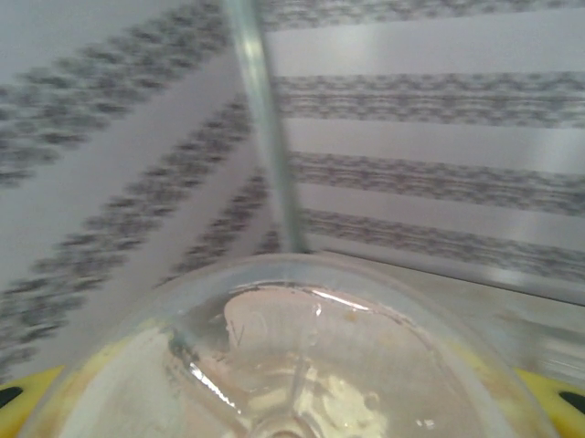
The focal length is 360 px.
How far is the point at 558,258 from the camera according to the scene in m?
0.56

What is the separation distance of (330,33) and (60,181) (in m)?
0.38

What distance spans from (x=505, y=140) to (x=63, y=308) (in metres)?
0.56

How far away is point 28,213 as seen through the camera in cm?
30.4

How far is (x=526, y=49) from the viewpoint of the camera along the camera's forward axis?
0.40 metres

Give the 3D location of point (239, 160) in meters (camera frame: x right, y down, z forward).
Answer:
(-0.074, -0.098, 0.571)

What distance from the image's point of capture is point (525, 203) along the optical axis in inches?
20.68

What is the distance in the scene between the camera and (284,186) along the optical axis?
0.68 meters

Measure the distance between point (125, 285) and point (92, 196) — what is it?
0.370ft

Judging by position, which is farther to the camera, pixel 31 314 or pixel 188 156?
pixel 188 156

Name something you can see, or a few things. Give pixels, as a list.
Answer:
- clear bottle (302,338)

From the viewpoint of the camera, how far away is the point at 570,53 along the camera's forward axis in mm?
390

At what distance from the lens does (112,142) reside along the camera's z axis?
364 mm

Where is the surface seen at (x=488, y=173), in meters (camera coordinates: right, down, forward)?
(0.293, -0.070, 0.518)

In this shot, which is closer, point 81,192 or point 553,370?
point 81,192

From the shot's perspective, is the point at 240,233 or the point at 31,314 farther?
the point at 240,233

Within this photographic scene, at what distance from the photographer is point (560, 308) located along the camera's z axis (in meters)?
0.58

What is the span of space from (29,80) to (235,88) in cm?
28.8
